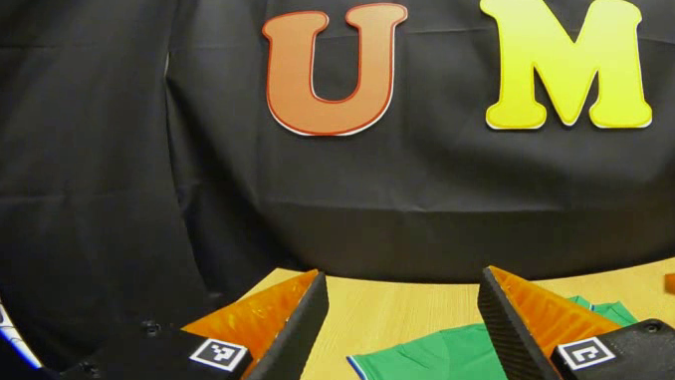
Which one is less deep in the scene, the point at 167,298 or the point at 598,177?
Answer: point at 598,177
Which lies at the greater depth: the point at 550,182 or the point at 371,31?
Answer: point at 371,31
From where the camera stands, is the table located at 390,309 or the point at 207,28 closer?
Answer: table located at 390,309
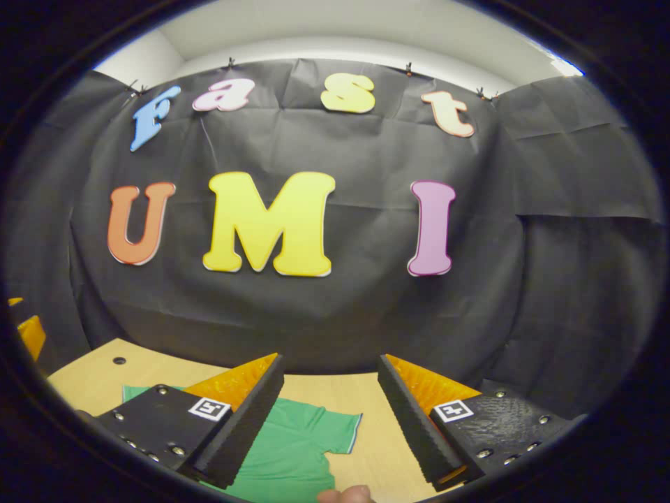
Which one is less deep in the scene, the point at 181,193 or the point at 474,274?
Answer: point at 181,193
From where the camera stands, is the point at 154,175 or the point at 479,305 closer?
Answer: point at 154,175
